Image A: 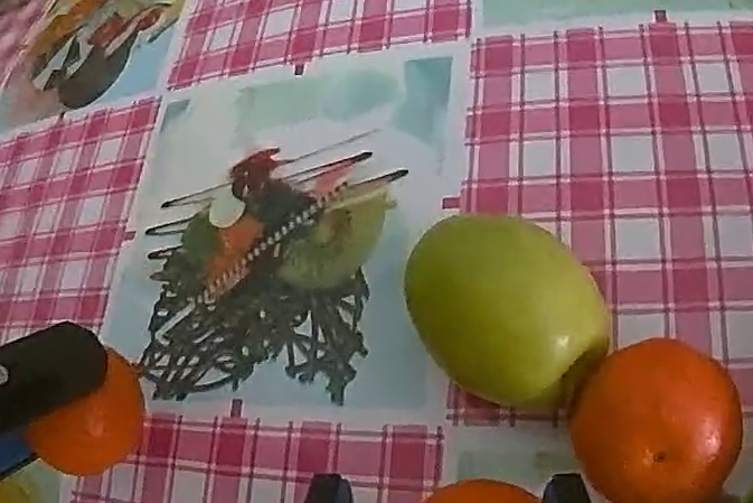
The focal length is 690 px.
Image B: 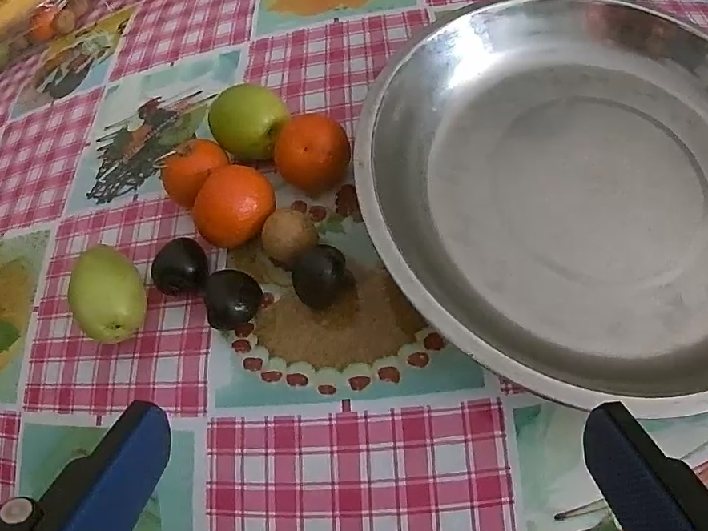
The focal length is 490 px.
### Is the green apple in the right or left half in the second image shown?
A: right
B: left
B

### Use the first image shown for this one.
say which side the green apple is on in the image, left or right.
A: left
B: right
B

